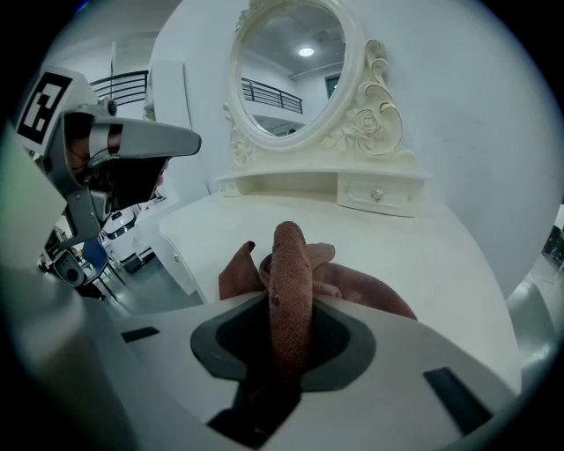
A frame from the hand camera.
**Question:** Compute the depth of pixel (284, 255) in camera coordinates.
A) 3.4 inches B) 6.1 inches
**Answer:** A)

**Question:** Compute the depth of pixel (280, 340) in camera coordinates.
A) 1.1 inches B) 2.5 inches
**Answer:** B)

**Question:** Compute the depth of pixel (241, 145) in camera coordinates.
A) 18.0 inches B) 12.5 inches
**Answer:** A)

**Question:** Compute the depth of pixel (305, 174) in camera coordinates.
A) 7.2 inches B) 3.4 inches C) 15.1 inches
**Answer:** C)

